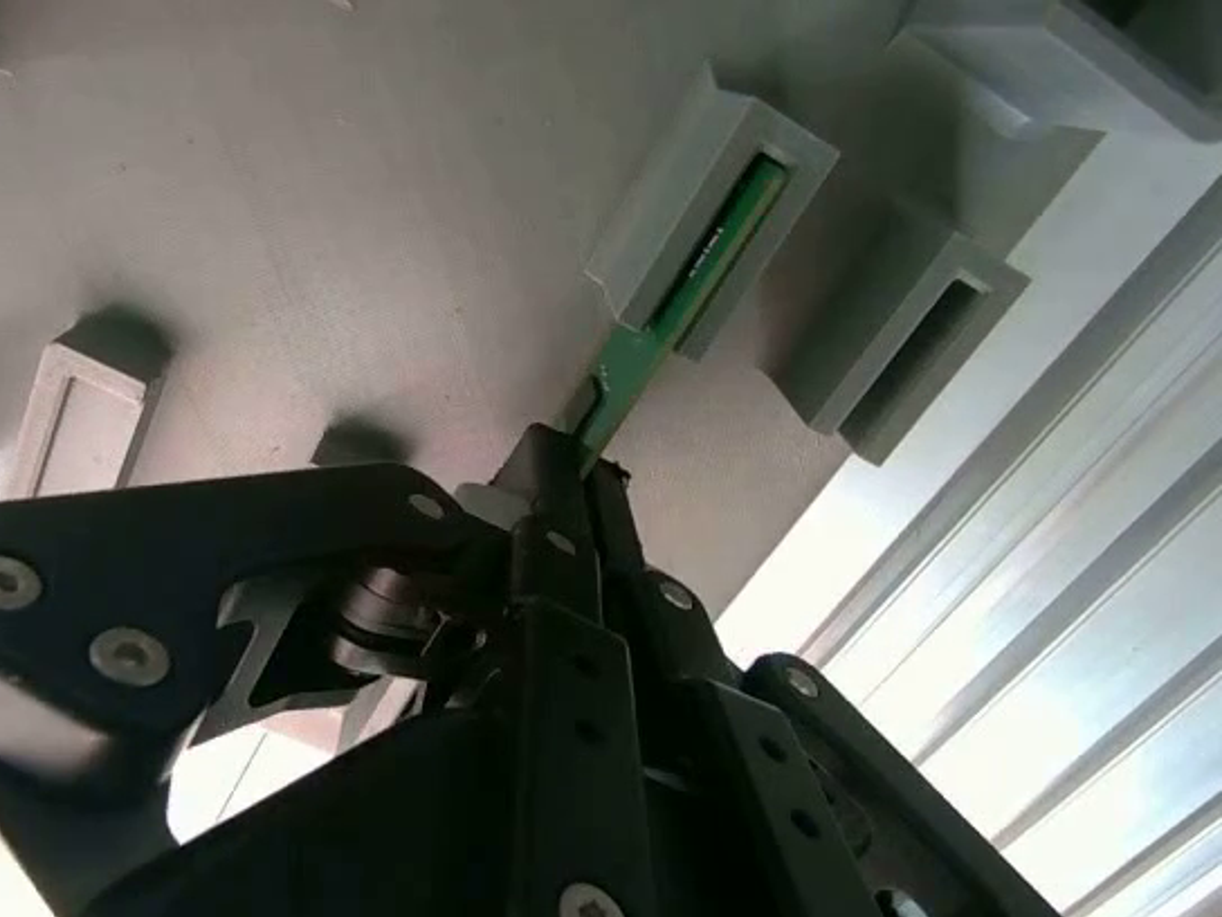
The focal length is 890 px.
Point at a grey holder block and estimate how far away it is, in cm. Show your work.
Position in the image: (719, 129)
Endpoints: (637, 326), (772, 111)
Apparent size = sqrt((772 - 637)^2 + (326 - 111)^2) = 254 px
Physical size ≈ 3.4 cm
Distance = focal length * physical size / apparent size = 890 * 3.4 / 254 = 11.9 cm
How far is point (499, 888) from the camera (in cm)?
6.7
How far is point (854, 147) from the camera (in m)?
0.142
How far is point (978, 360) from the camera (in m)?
0.166
